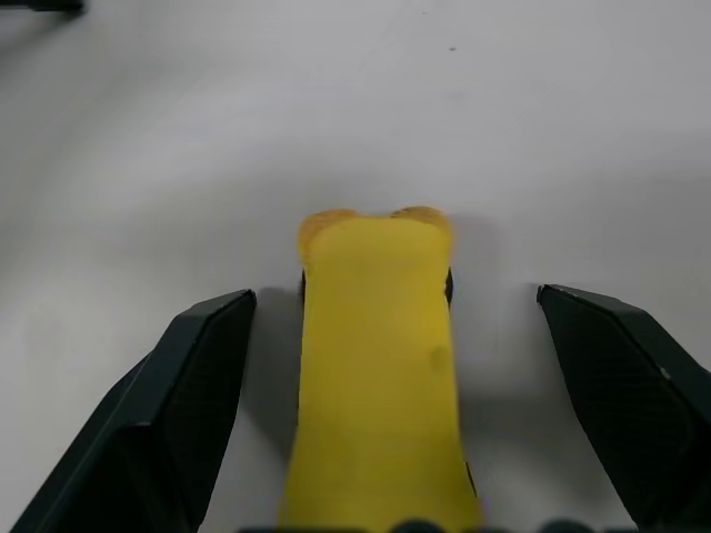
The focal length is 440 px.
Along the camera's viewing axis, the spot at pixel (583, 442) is 0.090 meters out.
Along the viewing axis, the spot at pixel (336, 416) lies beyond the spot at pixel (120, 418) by 0.022 meters.
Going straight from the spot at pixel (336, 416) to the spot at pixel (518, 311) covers 0.051 meters.
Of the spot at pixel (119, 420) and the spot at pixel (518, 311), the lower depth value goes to the spot at pixel (119, 420).
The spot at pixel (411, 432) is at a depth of 0.076 meters.
